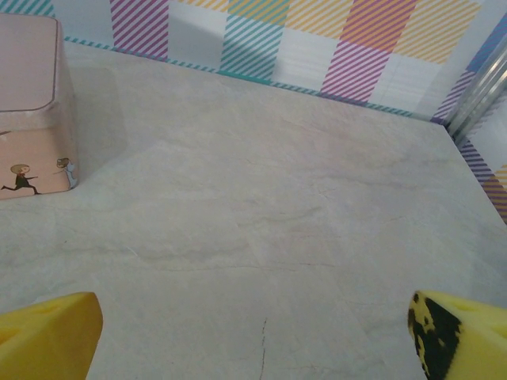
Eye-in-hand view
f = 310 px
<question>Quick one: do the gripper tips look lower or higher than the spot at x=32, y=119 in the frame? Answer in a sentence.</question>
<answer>The gripper tips are lower in the frame.</answer>
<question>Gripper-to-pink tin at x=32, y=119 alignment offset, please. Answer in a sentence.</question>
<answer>Move 6.3 inches left and 0.8 inches up.</answer>
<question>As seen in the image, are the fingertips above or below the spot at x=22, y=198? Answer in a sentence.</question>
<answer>In the image, the fingertips are below the spot at x=22, y=198.</answer>
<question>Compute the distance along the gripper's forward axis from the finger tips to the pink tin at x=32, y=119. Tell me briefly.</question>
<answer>Roughly 6.0 inches ahead of the tips.</answer>
